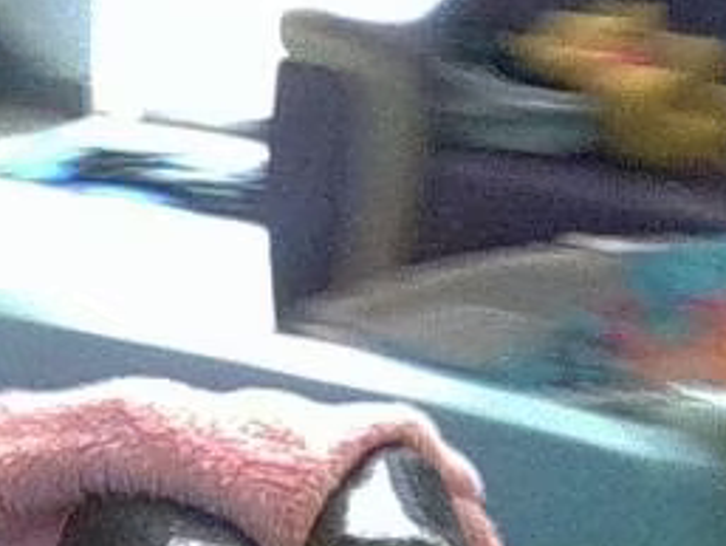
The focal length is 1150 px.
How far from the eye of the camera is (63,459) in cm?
8.8

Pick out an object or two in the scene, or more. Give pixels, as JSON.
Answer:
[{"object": "yellow toy", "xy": [648, 74]}]

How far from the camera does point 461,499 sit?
100 millimetres

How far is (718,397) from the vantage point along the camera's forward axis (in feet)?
3.420

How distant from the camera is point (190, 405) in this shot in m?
0.089

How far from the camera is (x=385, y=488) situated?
0.081m
